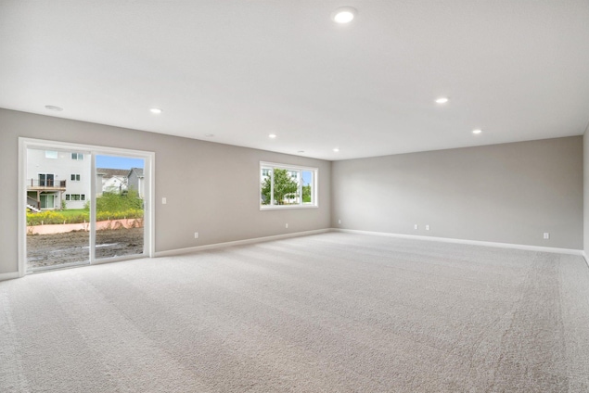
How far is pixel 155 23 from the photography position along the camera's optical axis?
2111 mm

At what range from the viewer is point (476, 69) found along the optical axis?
112 inches

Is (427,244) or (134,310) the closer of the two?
(134,310)

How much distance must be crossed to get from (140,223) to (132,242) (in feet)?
1.23

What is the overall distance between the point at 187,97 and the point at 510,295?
15.3 feet

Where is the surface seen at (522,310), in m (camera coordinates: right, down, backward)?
(2.40, 1.20, -3.02)

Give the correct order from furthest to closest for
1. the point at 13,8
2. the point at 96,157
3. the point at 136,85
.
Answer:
1. the point at 96,157
2. the point at 136,85
3. the point at 13,8

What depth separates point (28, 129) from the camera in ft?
14.1

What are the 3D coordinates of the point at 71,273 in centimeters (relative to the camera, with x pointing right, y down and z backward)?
(-340, 119, -440)

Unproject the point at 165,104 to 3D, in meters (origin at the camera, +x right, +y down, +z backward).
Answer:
(-1.76, -1.26, -3.94)

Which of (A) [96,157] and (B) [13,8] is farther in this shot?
(A) [96,157]

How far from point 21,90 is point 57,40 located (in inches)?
65.8

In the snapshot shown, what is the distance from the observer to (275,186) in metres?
8.20

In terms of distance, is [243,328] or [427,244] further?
[427,244]

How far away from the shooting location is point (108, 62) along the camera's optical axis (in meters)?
2.73

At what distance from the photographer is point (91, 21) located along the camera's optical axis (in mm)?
2093

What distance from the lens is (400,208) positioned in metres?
8.24

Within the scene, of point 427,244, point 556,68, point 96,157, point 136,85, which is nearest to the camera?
point 556,68

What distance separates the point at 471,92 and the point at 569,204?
4457mm

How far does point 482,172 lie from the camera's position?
22.5ft

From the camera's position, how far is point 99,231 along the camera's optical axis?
5.04m

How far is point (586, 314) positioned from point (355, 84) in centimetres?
335

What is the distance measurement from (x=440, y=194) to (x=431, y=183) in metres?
0.34
